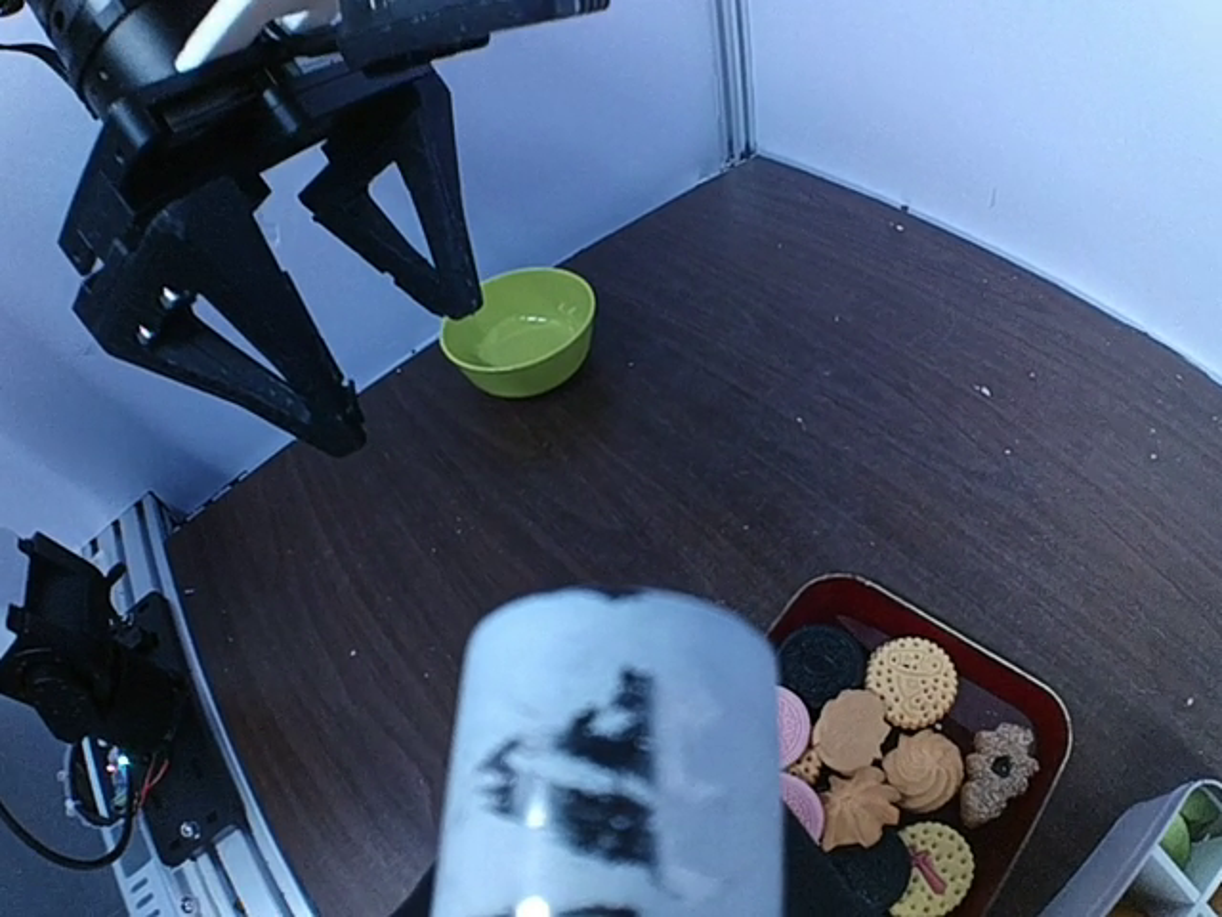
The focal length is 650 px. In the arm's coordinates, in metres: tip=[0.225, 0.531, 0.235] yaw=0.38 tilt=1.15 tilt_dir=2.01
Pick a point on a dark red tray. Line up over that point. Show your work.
Dark red tray: pixel (999, 692)
Spot straight below the gripper: (698, 882)
Offset right in the picture ≈ 0.160 m
Offset up in the picture ≈ 0.070 m
Picture right, in the arm's axes = (cos(yaw), sin(yaw)) = (cos(0.38), sin(0.38)) = (0.929, 0.371)
Picture up, in the arm's axes = (-sin(yaw), cos(yaw)) = (-0.371, 0.929)
Move = offset right × picture right + offset up × picture up = 0.160 × (0.929, 0.371) + 0.070 × (-0.371, 0.929) = (0.123, 0.124) m
Goal = tip + move = (0.225, 0.531) + (0.123, 0.124) = (0.348, 0.655) m
Length of the move = √(0.123² + 0.124²) = 0.175 m
Lined up before moving (within 0.02 m)? 0.175 ≥ 0.02, so no
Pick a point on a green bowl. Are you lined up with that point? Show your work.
Green bowl: pixel (510, 329)
Spot straight below the gripper: (698, 882)
Offset right in the picture ≈ -0.113 m
Offset up in the picture ≈ 0.378 m
Picture right, in the arm's axes = (cos(yaw), sin(yaw)) = (cos(0.38), sin(0.38)) = (0.929, 0.371)
Picture up, in the arm's axes = (-sin(yaw), cos(yaw)) = (-0.371, 0.929)
Move = offset right × picture right + offset up × picture up = -0.113 × (0.929, 0.371) + 0.378 × (-0.371, 0.929) = (-0.245, 0.309) m
Goal = tip + move = (0.225, 0.531) + (-0.245, 0.309) = (-0.020, 0.840) m
Length of the move = √((-0.245)² + 0.309²) = 0.394 m
Lined up (within 0.02 m)? 0.394 ≥ 0.02, so no
